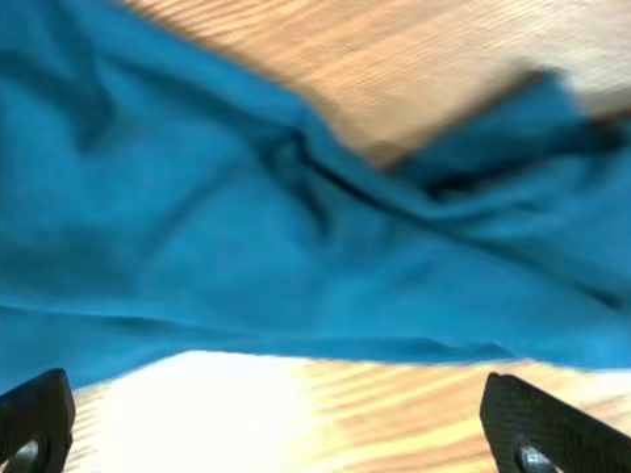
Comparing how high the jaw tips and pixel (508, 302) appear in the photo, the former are lower.
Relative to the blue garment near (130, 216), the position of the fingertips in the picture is lower.
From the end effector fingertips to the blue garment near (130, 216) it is 11 centimeters.
